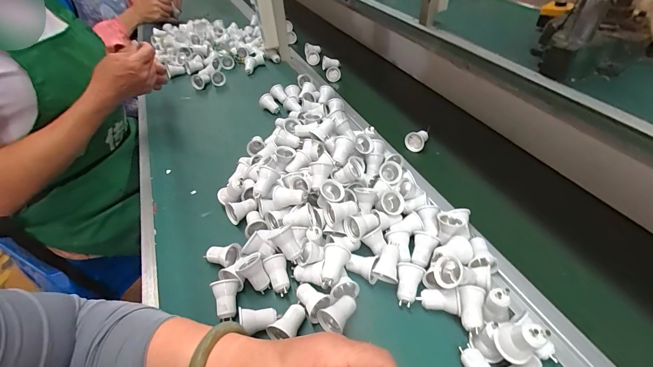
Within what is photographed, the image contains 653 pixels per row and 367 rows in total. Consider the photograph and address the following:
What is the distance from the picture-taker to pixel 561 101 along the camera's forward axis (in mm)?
647

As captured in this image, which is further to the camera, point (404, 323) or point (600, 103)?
point (600, 103)

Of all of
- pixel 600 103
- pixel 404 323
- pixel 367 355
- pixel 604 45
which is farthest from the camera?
pixel 604 45

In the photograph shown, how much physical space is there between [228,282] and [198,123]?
44.3cm

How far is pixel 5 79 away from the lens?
436 mm

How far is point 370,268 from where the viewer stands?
14.59 inches

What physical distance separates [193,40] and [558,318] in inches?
40.57

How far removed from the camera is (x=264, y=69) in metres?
0.840

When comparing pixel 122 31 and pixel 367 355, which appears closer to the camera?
pixel 367 355

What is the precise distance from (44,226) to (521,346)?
74.4 cm

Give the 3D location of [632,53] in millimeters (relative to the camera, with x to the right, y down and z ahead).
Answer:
(704, -301, 711)

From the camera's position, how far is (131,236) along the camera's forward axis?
2.054ft

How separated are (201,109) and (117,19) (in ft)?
2.379

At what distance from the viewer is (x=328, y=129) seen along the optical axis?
1.689ft

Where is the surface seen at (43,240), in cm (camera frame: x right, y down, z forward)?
(-53.1, 10.7, 57.9)

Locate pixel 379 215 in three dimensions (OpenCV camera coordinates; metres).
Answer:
(0.073, 0.043, 0.422)

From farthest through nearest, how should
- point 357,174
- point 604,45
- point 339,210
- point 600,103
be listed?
point 604,45, point 600,103, point 357,174, point 339,210

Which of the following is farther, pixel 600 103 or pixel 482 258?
pixel 600 103

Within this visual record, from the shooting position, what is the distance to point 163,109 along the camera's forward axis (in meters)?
0.720

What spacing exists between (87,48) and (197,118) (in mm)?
222

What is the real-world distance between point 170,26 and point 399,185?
102.7 centimetres

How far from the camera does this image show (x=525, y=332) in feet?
0.857

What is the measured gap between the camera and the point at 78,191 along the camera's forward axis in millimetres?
591
